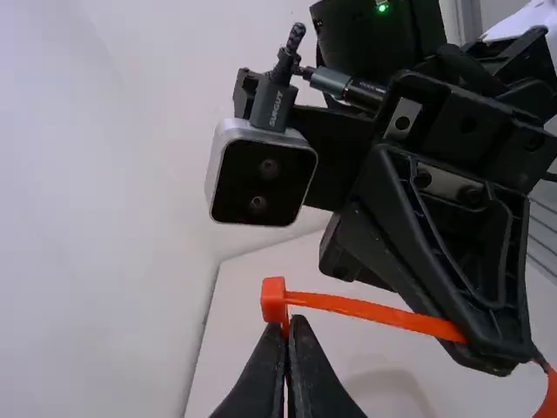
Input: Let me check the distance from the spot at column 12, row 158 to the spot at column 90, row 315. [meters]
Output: 0.239 m
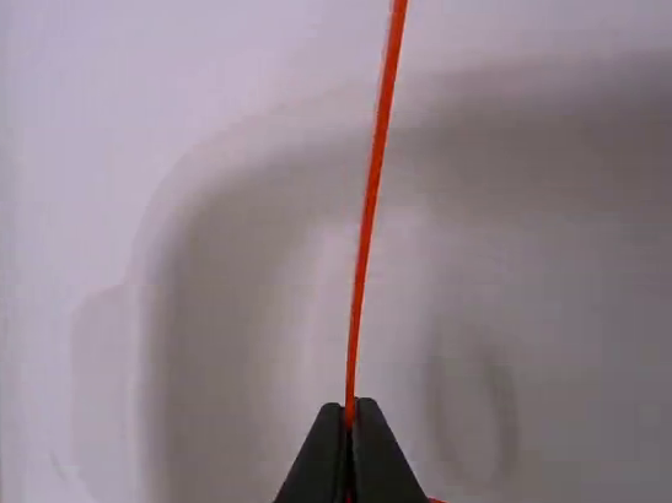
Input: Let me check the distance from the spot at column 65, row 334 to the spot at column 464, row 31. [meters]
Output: 0.194 m
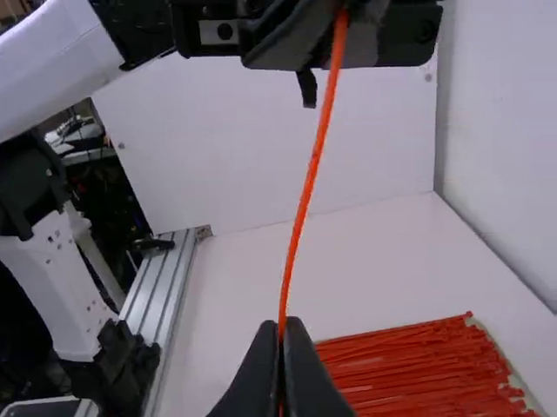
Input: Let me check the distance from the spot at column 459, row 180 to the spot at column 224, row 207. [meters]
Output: 0.590 m
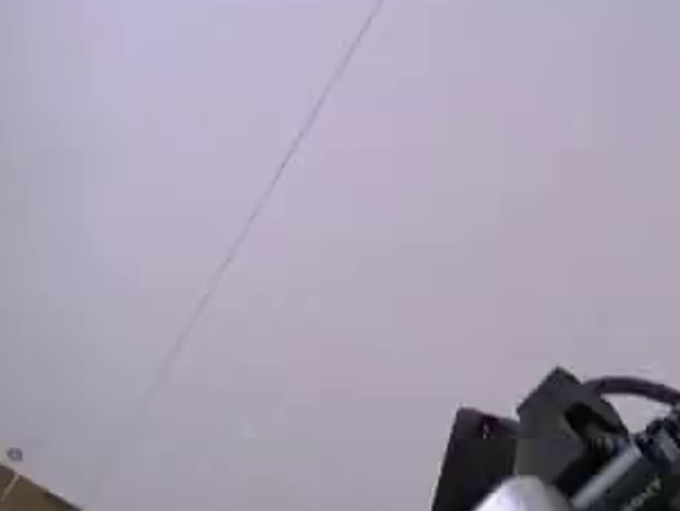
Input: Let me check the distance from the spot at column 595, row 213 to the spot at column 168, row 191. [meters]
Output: 0.409 m
